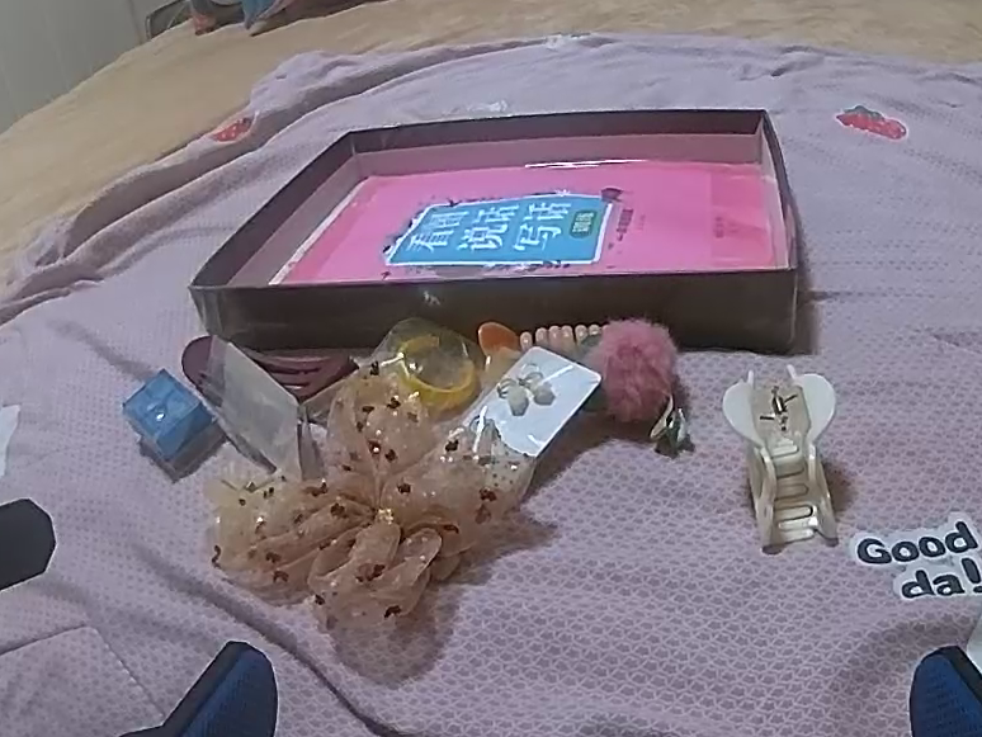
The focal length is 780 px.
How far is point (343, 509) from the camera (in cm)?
26.6
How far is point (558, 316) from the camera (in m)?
0.34
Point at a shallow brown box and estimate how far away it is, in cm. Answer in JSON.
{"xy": [661, 151], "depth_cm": 50.6}
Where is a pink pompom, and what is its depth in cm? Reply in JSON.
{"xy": [633, 357], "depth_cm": 29.8}
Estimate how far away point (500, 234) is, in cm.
43.9
